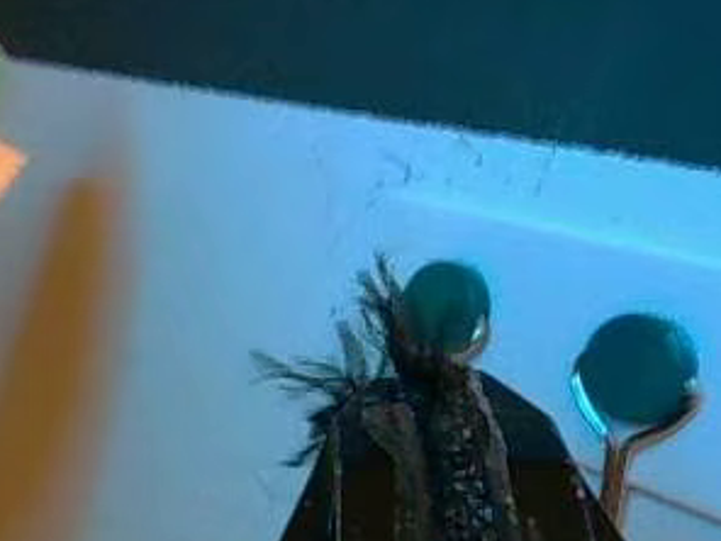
Is the spot at (347, 520) more distant from the camera than 20 cm?
Nope.

What depth would a depth sensor at the camera report for the spot at (617, 274)? Round it. Reply in plain English.
16 cm, roughly.

Estimate how far from the lens the spot at (473, 503) is. Round it. Reply in plain English.
The spot at (473, 503) sits about 8 cm away.

In terms of distance to the camera, which is greater: the spot at (395, 62) or the spot at (651, 101)? Reply in plain English.
The spot at (395, 62) is further away.

